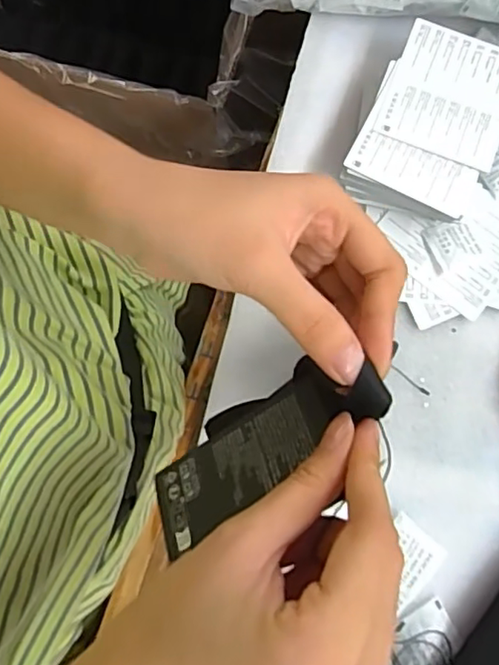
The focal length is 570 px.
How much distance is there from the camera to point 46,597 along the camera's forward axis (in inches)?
12.82

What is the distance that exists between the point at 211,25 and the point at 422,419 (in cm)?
117.8

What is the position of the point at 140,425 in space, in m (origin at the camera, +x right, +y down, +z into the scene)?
(-0.064, 0.052, 0.363)

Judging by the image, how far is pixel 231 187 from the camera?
21.8 centimetres

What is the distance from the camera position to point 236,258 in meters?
0.204

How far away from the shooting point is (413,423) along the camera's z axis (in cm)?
41.3

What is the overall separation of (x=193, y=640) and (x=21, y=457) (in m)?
0.127

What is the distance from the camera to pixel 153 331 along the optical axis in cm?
39.8

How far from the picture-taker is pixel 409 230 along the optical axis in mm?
422

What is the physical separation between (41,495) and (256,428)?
0.381ft

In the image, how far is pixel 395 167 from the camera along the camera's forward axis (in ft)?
1.297

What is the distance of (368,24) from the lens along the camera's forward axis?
0.437 meters

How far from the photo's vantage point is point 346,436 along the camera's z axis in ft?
0.707

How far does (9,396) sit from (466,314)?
1.012 feet

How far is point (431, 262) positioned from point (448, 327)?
0.050 metres

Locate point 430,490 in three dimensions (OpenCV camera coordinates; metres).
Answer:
(0.127, 0.105, 0.408)

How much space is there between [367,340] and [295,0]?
35.5cm

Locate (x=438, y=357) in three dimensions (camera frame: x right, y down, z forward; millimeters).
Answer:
(140, 15, 416)
